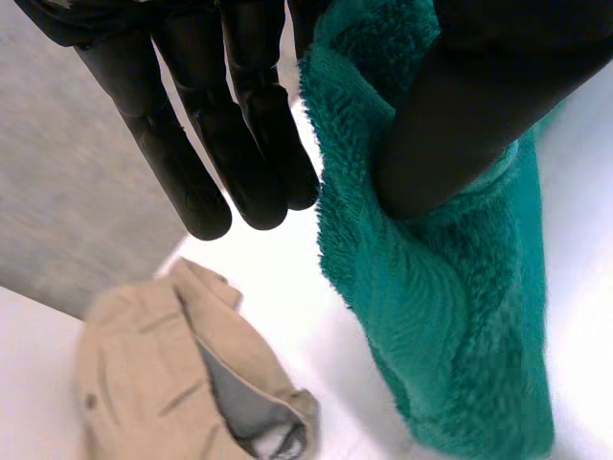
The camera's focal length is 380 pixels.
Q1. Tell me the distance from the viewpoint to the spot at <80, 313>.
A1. 26.5 in

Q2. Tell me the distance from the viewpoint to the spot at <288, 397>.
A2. 12.2 in

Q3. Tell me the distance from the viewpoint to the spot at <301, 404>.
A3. 11.5 in

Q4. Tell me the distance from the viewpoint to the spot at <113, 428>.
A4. 14.6 in

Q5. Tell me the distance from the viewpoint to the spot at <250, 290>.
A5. 18.6 in

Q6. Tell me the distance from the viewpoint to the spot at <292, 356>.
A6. 14.4 in

